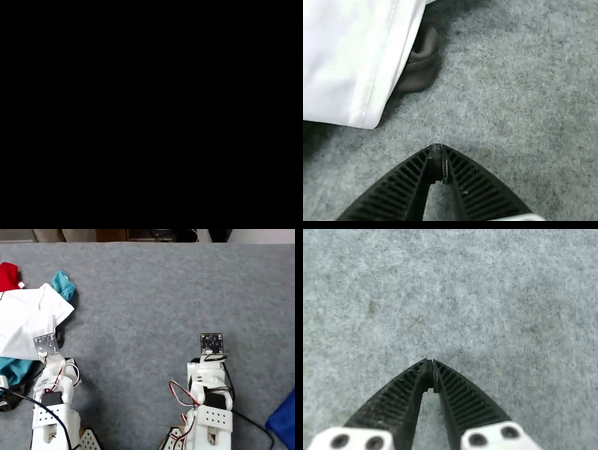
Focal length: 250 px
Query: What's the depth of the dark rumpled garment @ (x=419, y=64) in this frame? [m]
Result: 0.147 meters.
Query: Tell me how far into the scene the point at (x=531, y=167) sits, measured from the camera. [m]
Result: 0.146 meters.
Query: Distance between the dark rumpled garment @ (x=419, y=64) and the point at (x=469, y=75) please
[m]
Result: 0.035 meters.
